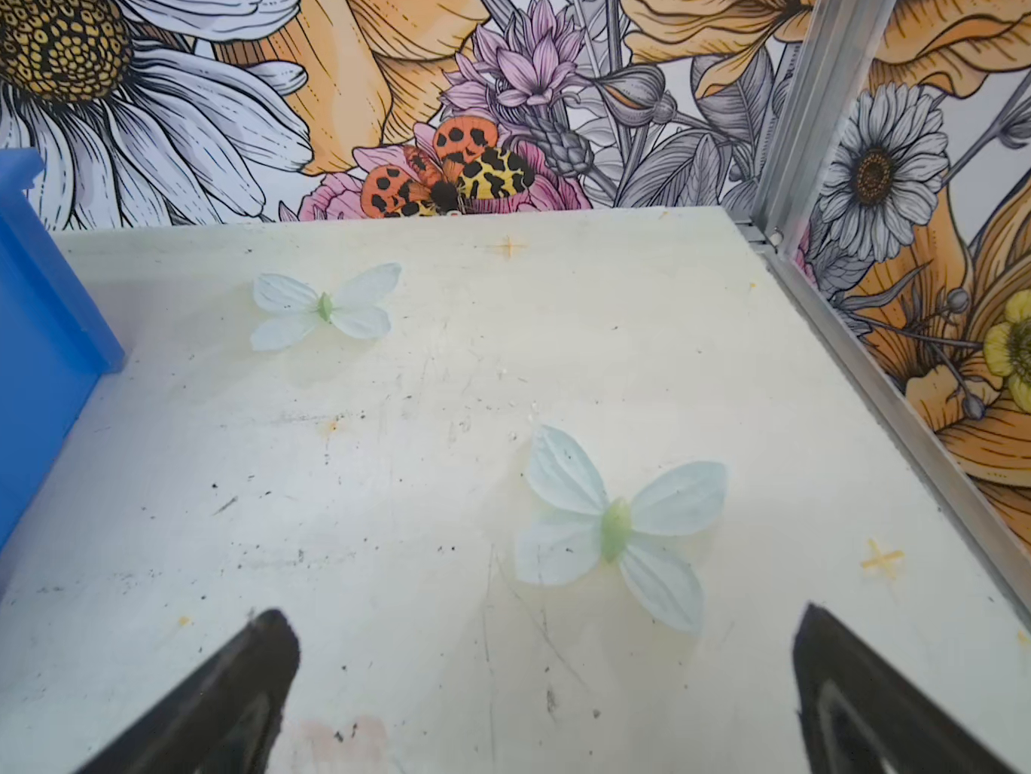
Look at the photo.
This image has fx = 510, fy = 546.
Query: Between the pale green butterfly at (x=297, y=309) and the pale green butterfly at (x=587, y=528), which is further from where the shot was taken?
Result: The pale green butterfly at (x=297, y=309).
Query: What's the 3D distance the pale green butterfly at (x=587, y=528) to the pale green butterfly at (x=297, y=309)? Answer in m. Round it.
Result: 0.25m.
